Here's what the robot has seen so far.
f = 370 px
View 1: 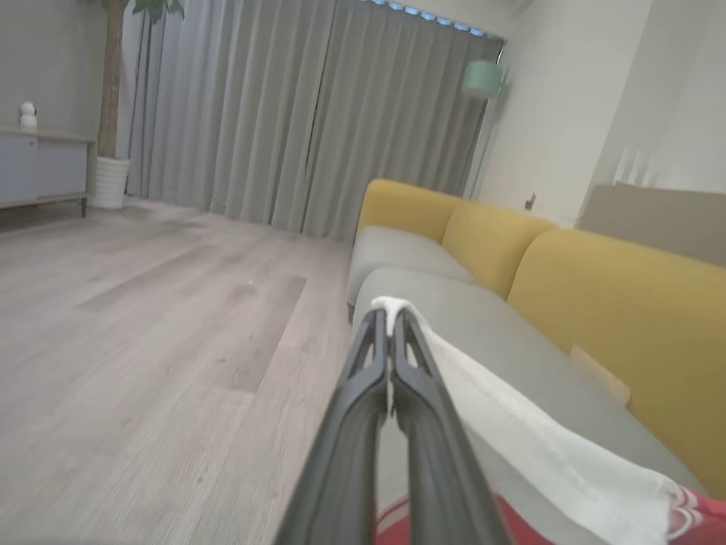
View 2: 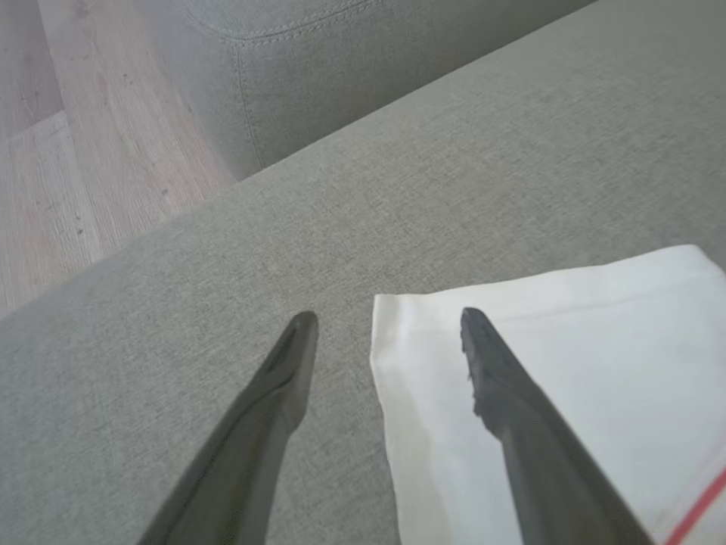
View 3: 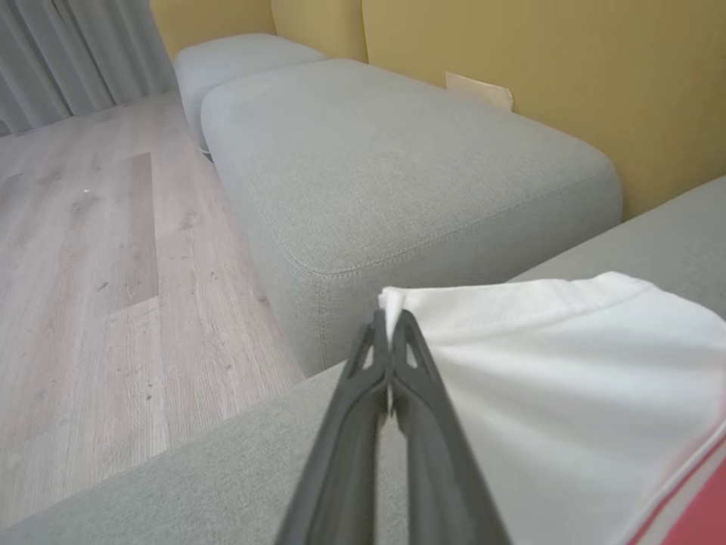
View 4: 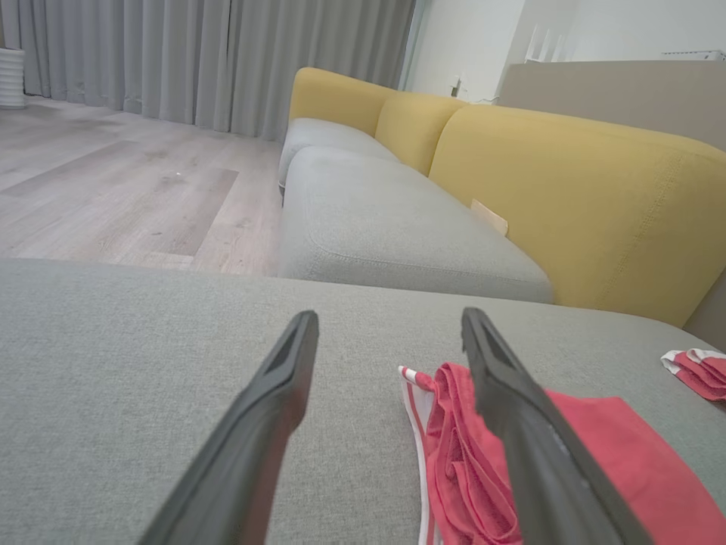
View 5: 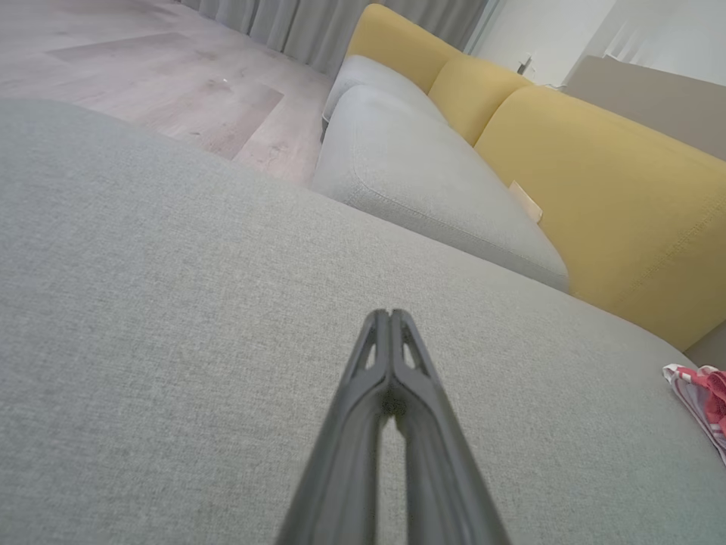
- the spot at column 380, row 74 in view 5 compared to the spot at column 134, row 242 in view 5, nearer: spot at column 134, row 242 in view 5
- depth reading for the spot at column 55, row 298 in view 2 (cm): 20
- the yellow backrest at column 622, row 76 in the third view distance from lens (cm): 56
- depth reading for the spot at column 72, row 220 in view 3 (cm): 143
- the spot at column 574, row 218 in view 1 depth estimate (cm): 169
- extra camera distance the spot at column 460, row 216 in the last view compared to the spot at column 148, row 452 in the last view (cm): 55
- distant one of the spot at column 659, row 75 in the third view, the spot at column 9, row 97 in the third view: spot at column 9, row 97 in the third view
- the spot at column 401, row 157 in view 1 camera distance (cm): 351
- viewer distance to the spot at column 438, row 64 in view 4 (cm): 263
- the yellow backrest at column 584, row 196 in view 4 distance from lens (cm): 79
